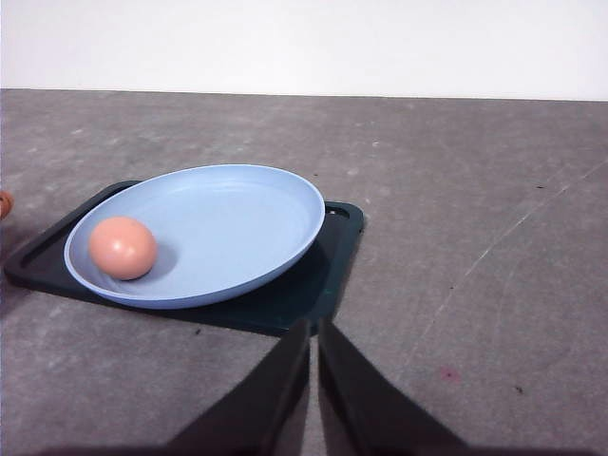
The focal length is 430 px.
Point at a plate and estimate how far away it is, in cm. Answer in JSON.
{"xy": [231, 225], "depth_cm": 37.6}
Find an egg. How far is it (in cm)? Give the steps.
Pixel: (123, 247)
Edges: (91, 231), (153, 262)
Size in the image = sqrt((153 - 91)**2 + (262 - 231)**2) = 69 px
Real size ~ 4.8 cm
Distance = focal length * real size / size in the image = 430 * 4.8 / 69 = 29.9 cm
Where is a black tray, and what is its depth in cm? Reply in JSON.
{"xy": [307, 292], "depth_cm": 30.6}
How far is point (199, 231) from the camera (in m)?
0.372
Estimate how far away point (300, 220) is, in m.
0.365
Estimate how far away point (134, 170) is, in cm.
50.1
